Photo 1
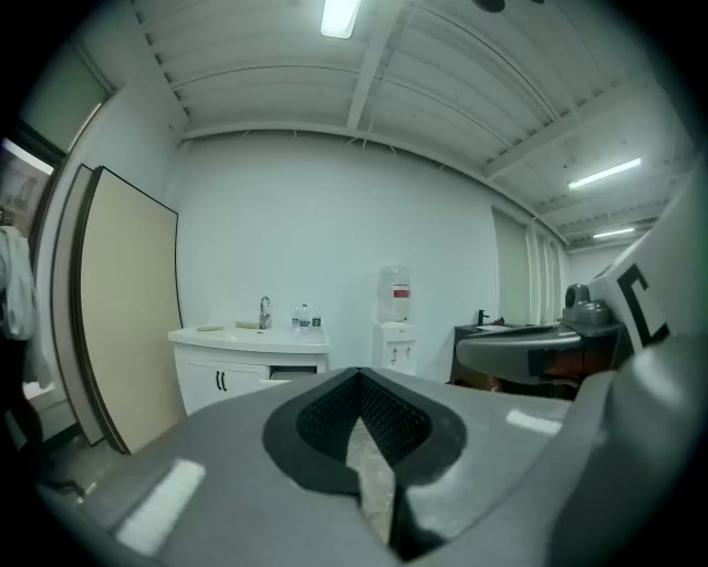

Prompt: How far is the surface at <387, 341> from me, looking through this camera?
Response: From the lens, the surface at <387, 341> is about 3.9 ft away.

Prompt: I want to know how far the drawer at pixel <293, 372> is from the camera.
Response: The camera sees the drawer at pixel <293, 372> at a depth of 3.0 ft.

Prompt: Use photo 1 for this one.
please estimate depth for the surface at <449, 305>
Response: The camera is separated from the surface at <449, 305> by 5.4 ft.

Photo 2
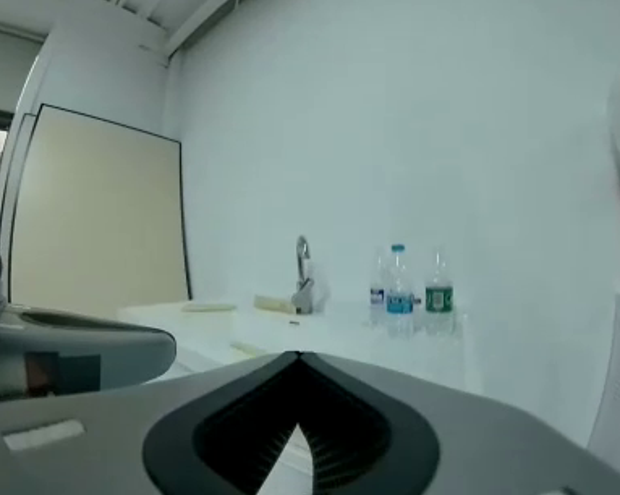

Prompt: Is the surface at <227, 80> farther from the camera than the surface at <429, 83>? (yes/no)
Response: Yes

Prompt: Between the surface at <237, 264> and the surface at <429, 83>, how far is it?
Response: Straight-line distance, the surface at <429, 83> to the surface at <237, 264>: 3.4 ft.

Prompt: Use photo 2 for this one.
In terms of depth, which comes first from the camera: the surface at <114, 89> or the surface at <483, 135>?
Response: Of the surface at <483, 135> and the surface at <114, 89>, the one nearer the lens is the surface at <483, 135>.

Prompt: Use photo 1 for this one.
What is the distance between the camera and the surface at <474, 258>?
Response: Seen from the camera, the surface at <474, 258> lies at a depth of 5.8 ft.

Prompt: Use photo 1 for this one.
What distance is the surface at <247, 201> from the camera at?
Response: The surface at <247, 201> lies at roughly 4.2 ft from the camera.

